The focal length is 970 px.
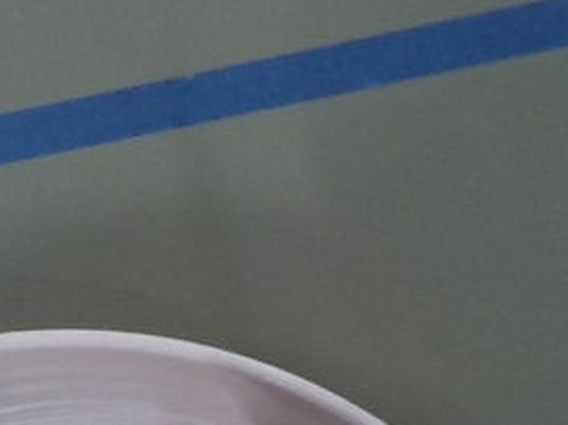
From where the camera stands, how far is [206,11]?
0.192 metres

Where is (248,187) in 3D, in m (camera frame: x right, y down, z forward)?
(-0.007, -0.005, 0.192)

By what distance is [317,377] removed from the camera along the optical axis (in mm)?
191

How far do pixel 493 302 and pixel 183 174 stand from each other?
66 millimetres

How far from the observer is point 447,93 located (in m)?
0.191

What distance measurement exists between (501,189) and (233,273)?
0.181 ft

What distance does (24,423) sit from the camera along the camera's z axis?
0.596 feet

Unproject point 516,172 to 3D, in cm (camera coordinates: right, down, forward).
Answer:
(4.5, -0.8, 19.1)

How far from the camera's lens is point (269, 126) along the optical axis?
0.192m

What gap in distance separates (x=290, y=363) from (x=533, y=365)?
4.8cm

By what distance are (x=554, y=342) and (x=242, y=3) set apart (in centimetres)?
9.0

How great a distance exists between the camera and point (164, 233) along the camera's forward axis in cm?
19.2

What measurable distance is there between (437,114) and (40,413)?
3.73 inches

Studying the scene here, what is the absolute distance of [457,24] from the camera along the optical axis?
0.190 m

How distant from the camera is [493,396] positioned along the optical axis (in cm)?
19.1

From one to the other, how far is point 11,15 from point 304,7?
0.058m

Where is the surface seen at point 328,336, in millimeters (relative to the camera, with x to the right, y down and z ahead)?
(9, 24, 191)

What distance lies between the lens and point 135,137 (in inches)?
7.57
